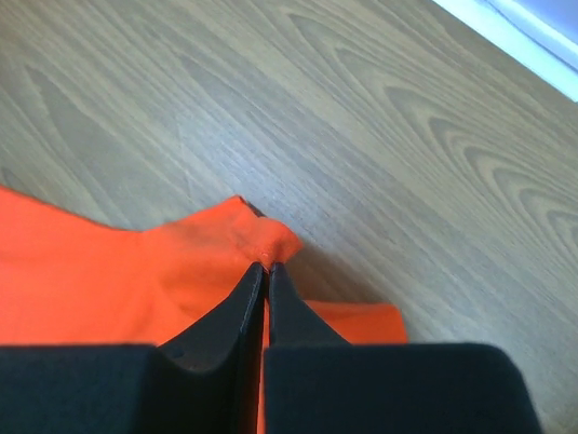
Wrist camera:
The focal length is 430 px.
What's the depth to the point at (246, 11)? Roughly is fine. around 12 inches
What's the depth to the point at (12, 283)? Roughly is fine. around 13 inches
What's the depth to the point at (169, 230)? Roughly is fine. around 12 inches
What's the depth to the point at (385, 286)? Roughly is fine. around 11 inches
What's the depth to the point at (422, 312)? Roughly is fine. around 10 inches
